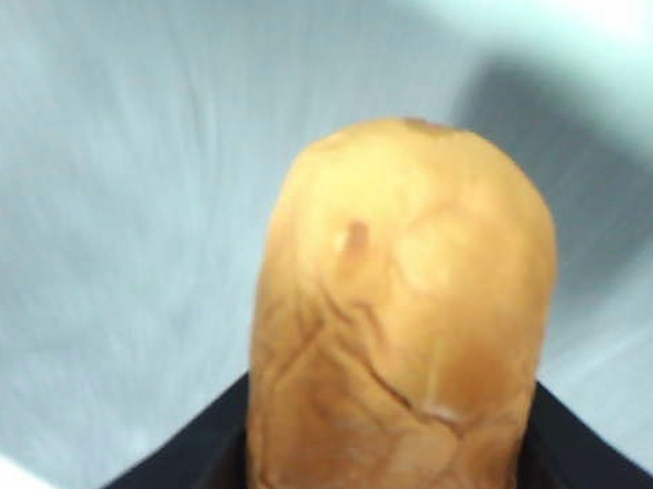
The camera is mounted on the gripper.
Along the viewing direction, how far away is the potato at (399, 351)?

85 mm.

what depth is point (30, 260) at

Estimated at 215 mm.

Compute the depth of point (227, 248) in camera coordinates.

The depth is 198 mm.

